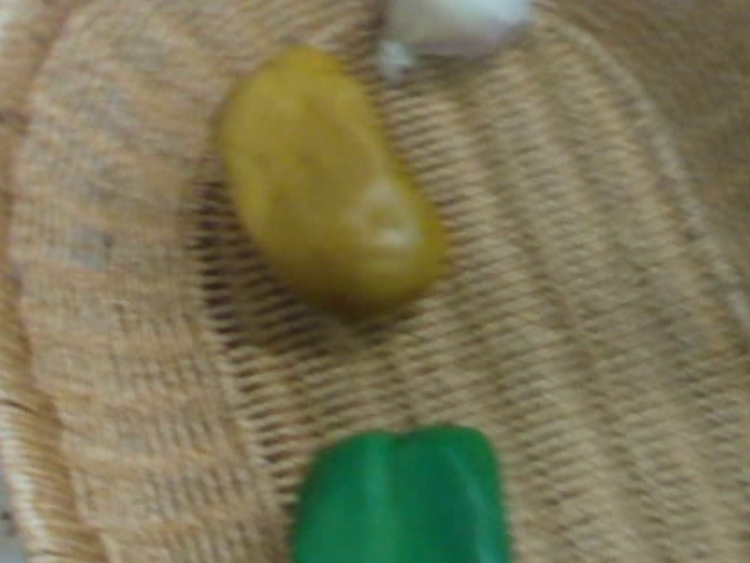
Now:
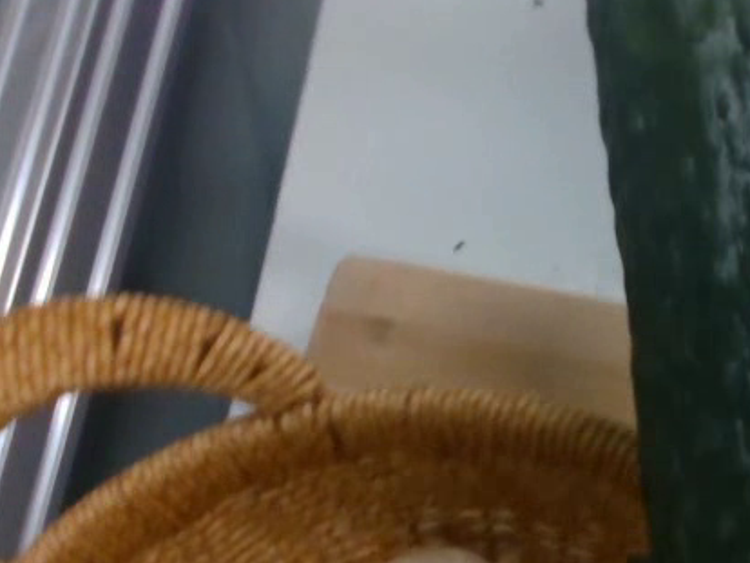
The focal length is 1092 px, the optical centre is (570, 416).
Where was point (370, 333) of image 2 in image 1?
out of view
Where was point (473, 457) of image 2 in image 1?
out of view
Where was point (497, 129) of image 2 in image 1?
out of view
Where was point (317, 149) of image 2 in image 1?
out of view
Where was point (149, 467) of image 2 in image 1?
out of view
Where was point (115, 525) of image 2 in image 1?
out of view
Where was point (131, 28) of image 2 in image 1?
out of view
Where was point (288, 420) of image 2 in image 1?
out of view
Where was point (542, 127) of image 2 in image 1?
out of view
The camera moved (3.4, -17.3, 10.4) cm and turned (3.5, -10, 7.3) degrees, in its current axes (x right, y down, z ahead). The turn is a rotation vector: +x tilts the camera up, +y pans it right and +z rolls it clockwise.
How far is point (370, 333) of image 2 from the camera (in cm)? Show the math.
In image 1: out of view, so can't triangulate
Depth ≈ 34.0 cm
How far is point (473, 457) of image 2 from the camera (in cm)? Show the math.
In image 1: out of view, so can't triangulate
Depth ≈ 25.9 cm
